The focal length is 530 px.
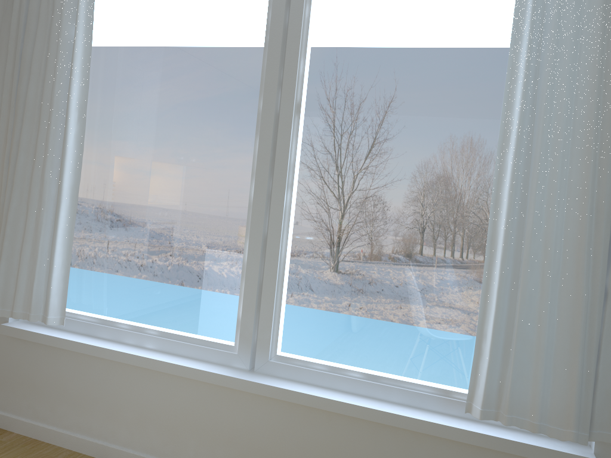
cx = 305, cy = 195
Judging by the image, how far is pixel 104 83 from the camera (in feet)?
8.91

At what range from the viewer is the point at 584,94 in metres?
1.85

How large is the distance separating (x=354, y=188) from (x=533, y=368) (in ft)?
3.18

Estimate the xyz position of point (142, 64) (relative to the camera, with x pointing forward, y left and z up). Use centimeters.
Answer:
(265, 81, 66)

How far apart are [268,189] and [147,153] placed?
685mm

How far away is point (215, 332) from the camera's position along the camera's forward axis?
247cm

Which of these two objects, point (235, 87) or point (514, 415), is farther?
point (235, 87)

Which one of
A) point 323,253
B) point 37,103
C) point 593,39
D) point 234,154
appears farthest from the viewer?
point 37,103

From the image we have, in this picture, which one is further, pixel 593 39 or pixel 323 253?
pixel 323 253

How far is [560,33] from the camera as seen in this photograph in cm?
188

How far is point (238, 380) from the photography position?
2.27 metres

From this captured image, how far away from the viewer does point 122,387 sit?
2.51 meters

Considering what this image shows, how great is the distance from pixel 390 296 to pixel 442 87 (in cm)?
89

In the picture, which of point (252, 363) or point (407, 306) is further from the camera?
point (252, 363)

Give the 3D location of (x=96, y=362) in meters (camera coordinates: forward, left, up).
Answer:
(2.57, 1.01, -0.81)

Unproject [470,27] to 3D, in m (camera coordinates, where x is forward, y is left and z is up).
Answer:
(2.15, -0.67, 0.69)

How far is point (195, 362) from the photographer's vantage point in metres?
2.41

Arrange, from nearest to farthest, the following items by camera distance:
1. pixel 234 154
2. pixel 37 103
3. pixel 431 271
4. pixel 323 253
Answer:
pixel 431 271 → pixel 323 253 → pixel 234 154 → pixel 37 103

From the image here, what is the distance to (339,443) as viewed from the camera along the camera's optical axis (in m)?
2.17

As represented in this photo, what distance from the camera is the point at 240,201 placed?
2.45 metres

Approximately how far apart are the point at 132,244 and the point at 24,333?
0.71 m

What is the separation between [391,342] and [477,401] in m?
0.41

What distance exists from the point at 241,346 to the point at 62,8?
1852mm
